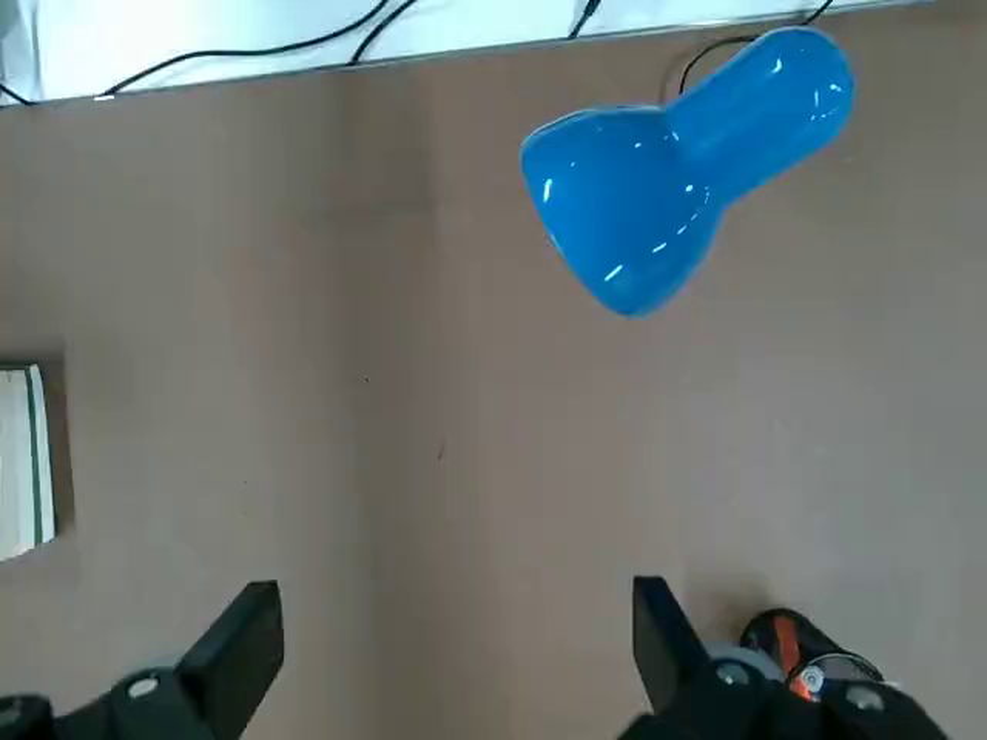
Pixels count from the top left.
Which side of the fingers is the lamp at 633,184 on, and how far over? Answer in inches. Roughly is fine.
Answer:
Right 3 inches
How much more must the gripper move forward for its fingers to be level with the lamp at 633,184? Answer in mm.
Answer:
123 millimetres
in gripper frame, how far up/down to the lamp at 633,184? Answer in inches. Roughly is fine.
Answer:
Up 5 inches
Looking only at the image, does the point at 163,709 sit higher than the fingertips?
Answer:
No
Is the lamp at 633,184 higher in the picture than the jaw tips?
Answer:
Yes
